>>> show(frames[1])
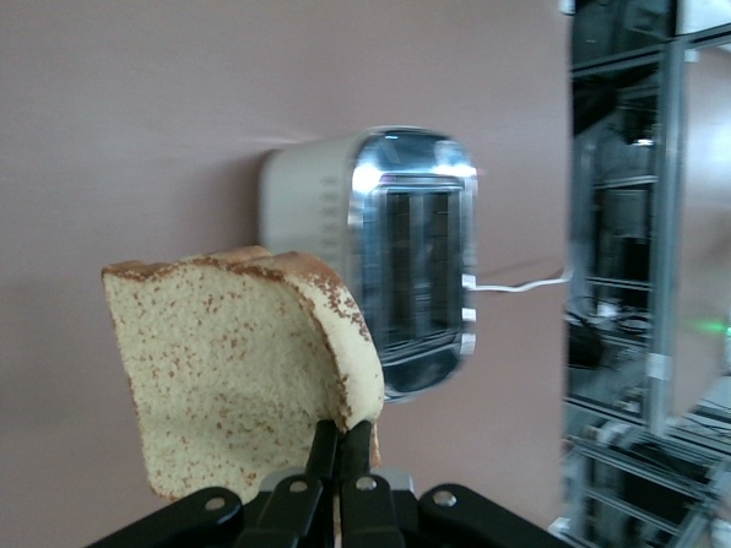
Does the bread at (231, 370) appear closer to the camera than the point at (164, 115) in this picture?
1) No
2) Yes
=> 2) Yes
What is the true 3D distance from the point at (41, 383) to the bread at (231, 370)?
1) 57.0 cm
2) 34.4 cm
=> 2) 34.4 cm
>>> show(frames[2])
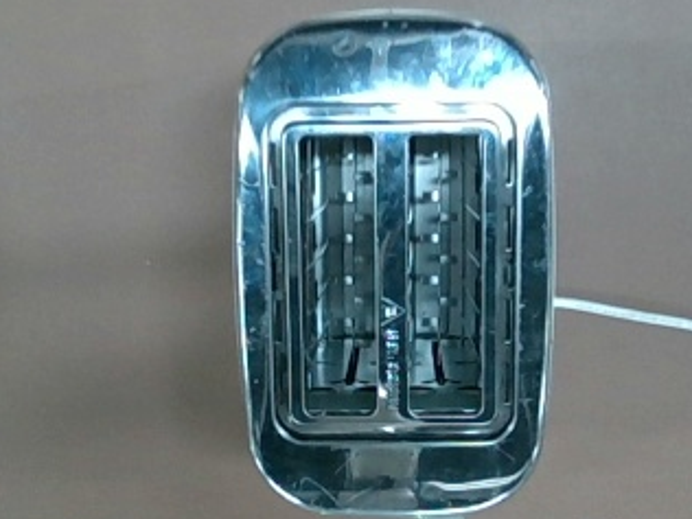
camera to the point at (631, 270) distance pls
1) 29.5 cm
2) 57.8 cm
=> 2) 57.8 cm
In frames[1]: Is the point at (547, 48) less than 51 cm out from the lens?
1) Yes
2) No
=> 2) No
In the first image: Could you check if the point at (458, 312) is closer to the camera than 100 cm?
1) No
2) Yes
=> 2) Yes
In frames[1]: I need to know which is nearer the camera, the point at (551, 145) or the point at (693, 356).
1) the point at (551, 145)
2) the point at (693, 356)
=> 1) the point at (551, 145)
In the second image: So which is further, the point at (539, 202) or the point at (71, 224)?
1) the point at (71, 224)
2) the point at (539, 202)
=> 1) the point at (71, 224)
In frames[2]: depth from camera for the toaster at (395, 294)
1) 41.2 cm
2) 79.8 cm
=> 1) 41.2 cm
